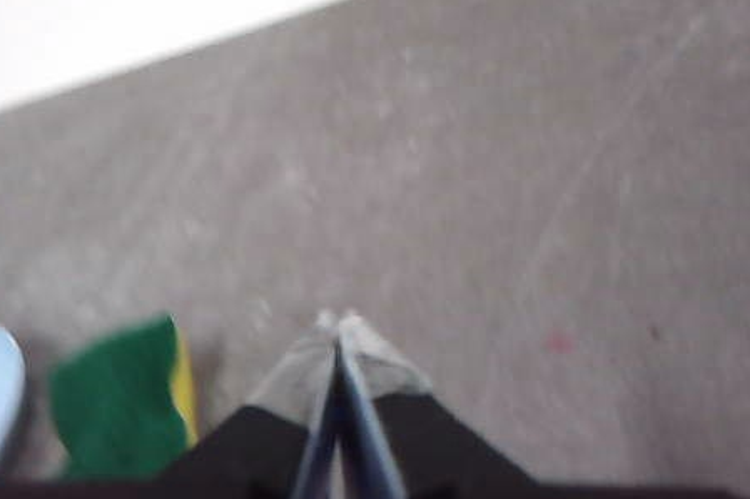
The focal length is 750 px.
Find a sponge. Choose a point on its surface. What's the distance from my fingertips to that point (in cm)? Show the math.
Where the fingertips would meet: at (338, 336), depth ≈ 13.4 cm
Sponge: at (124, 396), depth ≈ 33.4 cm
Forward = object depth − fingertip depth = 33.4 − 13.4 = 20.0 cm
Right of the fingertips ≈ -9.5 cm
Down from the fingertips ≈ 6.5 cm
Distance = √(forward² + right² + down²) = √(20.0² + (-9.5)² + 6.5²) = 23.1 cm
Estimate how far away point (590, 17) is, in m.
0.541
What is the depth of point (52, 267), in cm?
53.2
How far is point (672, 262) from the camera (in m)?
0.325
